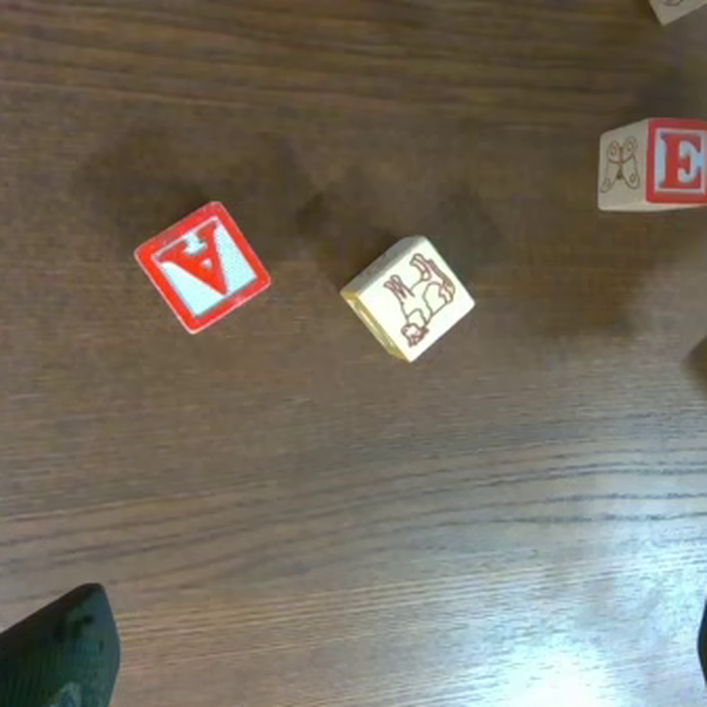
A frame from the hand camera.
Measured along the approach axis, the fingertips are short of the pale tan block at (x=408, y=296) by 0.14m.
